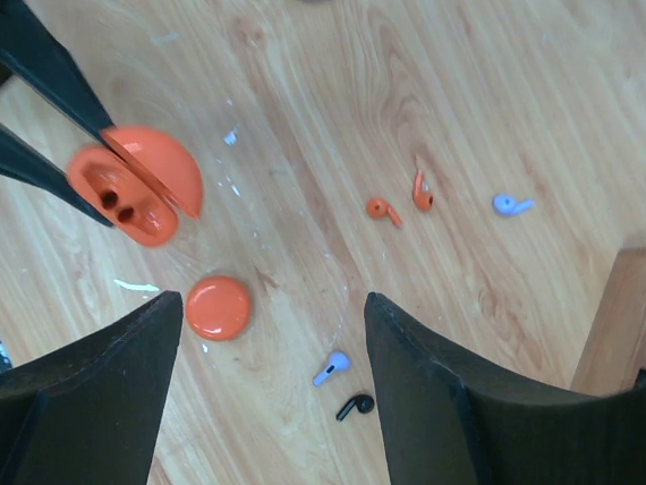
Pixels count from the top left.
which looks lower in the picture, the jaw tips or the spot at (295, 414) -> The spot at (295, 414).
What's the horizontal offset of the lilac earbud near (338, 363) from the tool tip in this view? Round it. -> 4 centimetres right.
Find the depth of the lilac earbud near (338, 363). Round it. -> 34 centimetres.
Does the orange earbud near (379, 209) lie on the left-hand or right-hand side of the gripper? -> Right.
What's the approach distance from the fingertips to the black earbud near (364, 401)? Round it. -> 5 centimetres.
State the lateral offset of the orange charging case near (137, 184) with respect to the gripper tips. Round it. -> 5 centimetres left.
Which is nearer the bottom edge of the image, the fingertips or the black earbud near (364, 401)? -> The black earbud near (364, 401).
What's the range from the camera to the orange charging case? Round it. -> 17 centimetres.
